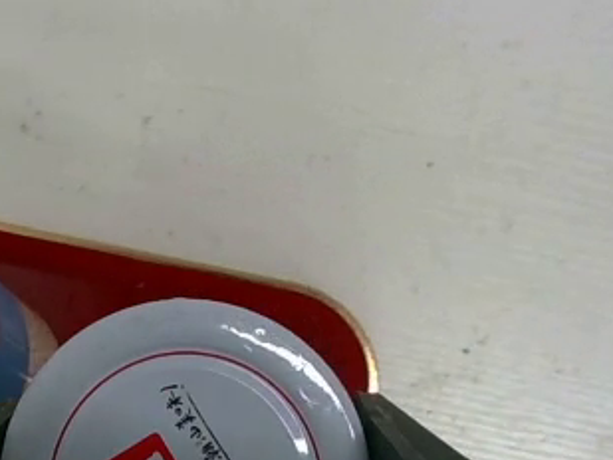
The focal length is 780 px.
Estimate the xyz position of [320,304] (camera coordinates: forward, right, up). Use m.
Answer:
(0.236, 0.004, -0.022)

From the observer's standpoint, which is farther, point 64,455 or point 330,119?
point 330,119

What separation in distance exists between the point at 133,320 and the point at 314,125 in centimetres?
16.2

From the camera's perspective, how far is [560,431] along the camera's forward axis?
0.244 meters

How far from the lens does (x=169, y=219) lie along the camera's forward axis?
0.266m

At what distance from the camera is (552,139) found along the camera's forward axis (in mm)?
278

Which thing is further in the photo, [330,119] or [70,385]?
[330,119]

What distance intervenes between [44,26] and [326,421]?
0.223 meters

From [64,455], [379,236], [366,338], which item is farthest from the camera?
[379,236]

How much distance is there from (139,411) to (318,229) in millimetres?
152

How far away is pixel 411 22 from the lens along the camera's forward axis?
0.964 feet

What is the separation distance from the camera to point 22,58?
287 mm

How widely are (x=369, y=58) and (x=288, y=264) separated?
0.082 meters

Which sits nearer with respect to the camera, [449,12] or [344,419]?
[344,419]

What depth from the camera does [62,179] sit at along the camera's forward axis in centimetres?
27.0

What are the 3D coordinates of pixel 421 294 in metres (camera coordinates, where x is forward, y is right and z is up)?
(0.258, 0.037, -0.021)

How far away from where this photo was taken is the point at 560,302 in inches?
10.16

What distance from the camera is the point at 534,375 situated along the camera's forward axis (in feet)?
0.819

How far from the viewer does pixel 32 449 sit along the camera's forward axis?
116 mm

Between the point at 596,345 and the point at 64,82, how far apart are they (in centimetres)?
20.3

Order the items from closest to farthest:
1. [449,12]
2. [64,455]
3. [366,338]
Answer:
1. [64,455]
2. [366,338]
3. [449,12]

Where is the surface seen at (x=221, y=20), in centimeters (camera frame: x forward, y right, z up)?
(29.3, -3.2, 7.6)

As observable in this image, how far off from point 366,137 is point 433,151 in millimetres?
23
